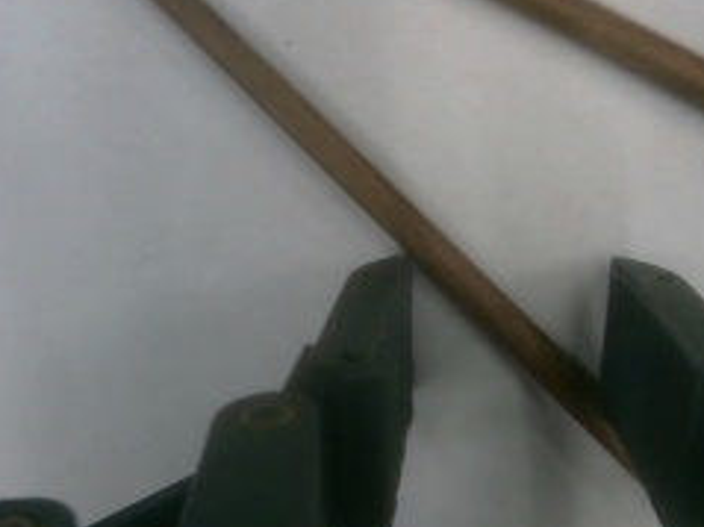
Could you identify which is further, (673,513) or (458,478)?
(458,478)

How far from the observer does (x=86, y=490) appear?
121 millimetres

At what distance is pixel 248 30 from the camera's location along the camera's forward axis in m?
0.106

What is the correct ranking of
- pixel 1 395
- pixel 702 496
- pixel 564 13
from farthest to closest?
pixel 1 395 → pixel 564 13 → pixel 702 496

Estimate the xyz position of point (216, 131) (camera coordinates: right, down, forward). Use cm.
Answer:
(-2.1, -2.2, 10.9)

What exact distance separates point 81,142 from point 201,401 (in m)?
0.047

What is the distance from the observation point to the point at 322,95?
106 millimetres

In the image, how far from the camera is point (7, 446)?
0.122 m

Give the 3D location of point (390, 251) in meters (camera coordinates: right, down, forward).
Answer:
(0.007, -0.002, 0.108)

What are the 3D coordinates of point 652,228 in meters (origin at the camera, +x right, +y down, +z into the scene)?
(0.050, -0.006, 0.101)

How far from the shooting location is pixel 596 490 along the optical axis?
109 mm

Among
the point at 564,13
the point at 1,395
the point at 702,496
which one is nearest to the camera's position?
the point at 702,496

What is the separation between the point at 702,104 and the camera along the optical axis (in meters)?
0.097

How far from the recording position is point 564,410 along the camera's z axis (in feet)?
0.353

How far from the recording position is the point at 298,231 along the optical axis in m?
0.110

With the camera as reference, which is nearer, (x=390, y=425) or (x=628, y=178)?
(x=390, y=425)

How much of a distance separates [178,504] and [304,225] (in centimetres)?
5.4

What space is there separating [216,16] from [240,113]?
15 mm

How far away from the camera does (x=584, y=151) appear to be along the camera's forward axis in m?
0.101

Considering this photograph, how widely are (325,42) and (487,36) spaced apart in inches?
1.02

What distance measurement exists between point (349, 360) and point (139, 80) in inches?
2.58
